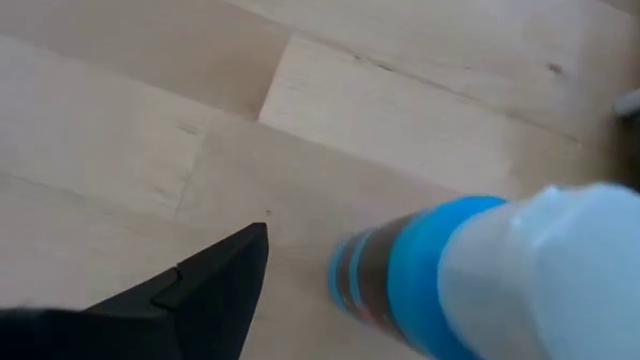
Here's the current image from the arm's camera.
- the white cap at x=563, y=266 L/R: Right
